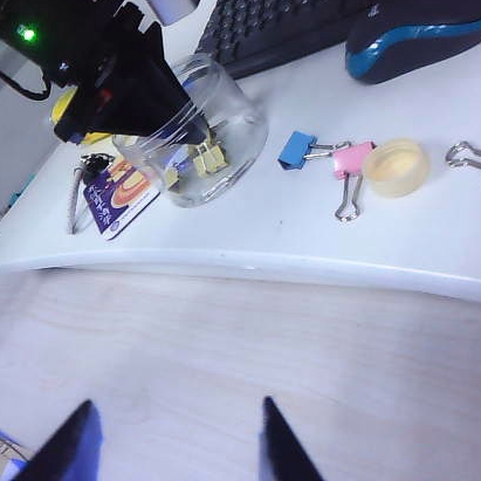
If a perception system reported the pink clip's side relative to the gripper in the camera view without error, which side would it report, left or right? right
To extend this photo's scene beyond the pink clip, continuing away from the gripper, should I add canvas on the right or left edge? right
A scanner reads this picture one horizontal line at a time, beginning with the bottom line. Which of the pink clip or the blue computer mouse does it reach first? the pink clip
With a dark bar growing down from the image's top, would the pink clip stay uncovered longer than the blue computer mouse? yes
